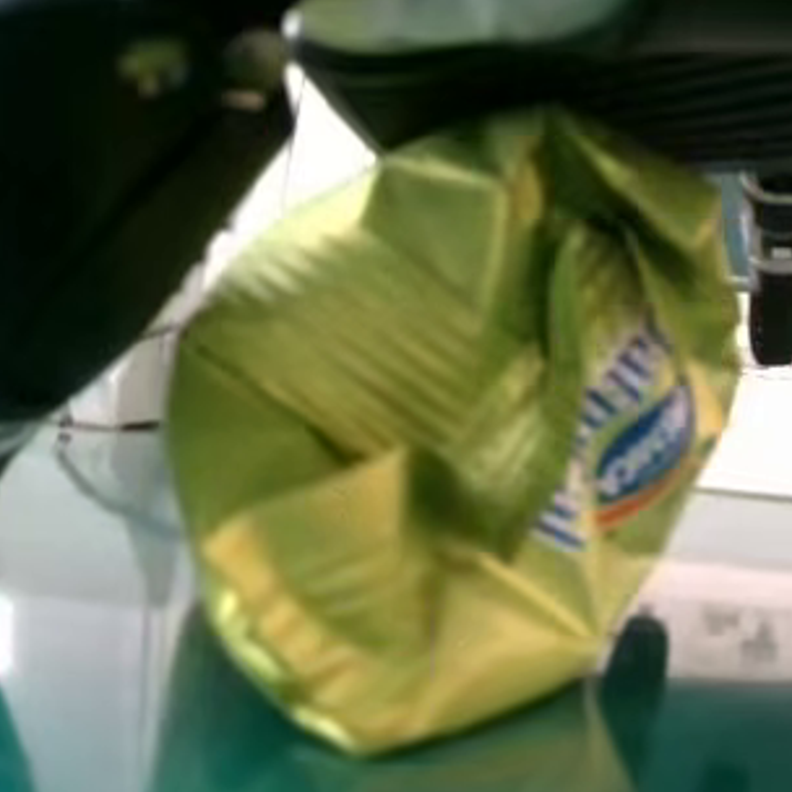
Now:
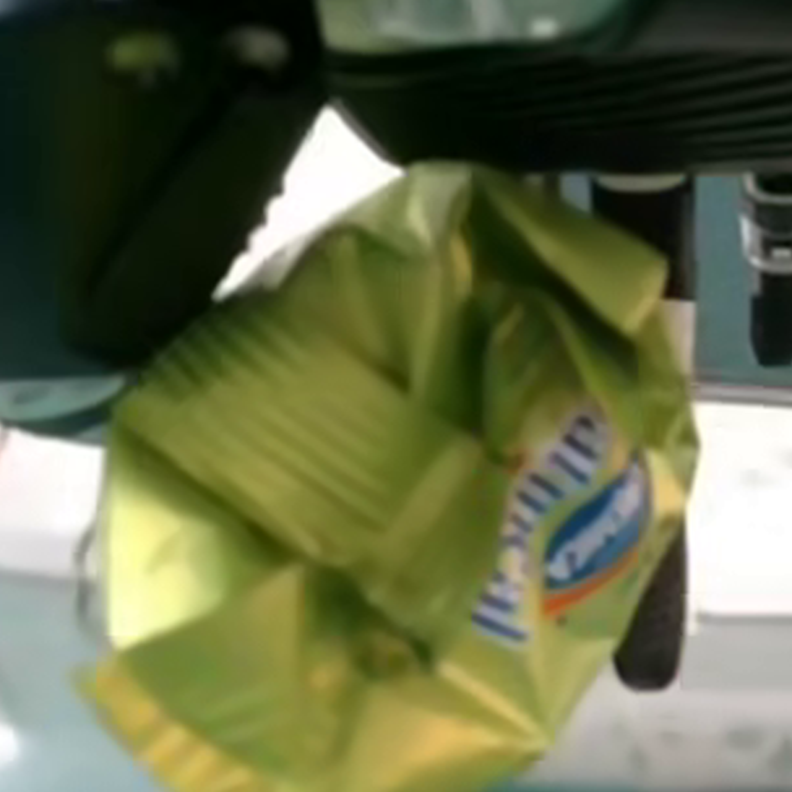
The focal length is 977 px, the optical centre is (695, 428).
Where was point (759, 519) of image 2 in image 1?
[748, 401]
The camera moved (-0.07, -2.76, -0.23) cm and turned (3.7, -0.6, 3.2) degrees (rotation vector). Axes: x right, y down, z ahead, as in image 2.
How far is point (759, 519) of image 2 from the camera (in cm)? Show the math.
In image 1: (748, 401)
Lens distortion: small
With the camera's turn undone = (748, 401) rotated by (-3.7, 0.6, -3.2) degrees = (758, 461)
Shift in y = 461 - 519 = -58 px
Pixels from centre = 461 - 428 = 33 px
Depth = (focal length · move down - pixels from centre · move ahead) / shift = (977 · (-2.76) - 33 · (-0.23)) / (-58) = (-2696.52 - (-7.59)) / (-58) = -2688.93 / (-58) = 46.4 cm
